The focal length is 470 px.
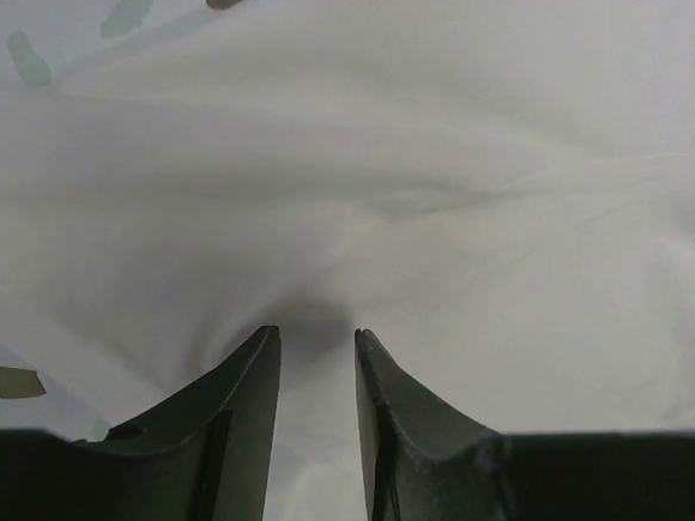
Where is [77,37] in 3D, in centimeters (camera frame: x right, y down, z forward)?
(-7.2, -5.9, 12.2)

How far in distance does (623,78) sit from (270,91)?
0.111m

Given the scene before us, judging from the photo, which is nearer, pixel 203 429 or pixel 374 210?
pixel 203 429

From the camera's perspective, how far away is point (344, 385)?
174 mm

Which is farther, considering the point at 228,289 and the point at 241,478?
the point at 228,289

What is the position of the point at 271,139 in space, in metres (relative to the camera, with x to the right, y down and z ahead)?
(-0.023, -0.036, 0.139)

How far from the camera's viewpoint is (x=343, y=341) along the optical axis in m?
0.168

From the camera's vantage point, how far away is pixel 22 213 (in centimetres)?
13.6

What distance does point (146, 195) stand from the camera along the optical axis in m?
0.140

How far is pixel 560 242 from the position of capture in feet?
0.544

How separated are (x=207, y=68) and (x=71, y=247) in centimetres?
6.9

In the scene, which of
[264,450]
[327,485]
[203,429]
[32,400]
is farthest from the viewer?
[327,485]

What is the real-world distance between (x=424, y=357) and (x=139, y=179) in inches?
4.53

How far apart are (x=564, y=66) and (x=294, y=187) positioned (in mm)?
92

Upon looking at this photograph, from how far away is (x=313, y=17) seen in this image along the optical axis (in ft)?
0.421

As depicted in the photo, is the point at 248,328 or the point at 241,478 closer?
the point at 241,478

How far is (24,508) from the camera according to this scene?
3.2 cm

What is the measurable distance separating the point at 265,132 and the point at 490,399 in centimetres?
13.4

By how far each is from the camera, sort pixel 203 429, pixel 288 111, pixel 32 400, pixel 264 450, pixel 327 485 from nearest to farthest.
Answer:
1. pixel 203 429
2. pixel 264 450
3. pixel 288 111
4. pixel 32 400
5. pixel 327 485

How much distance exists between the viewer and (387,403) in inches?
3.39

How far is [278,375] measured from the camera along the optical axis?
0.464 feet

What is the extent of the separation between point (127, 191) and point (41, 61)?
0.130 ft

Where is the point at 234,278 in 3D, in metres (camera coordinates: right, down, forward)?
(-0.037, 0.006, 0.153)
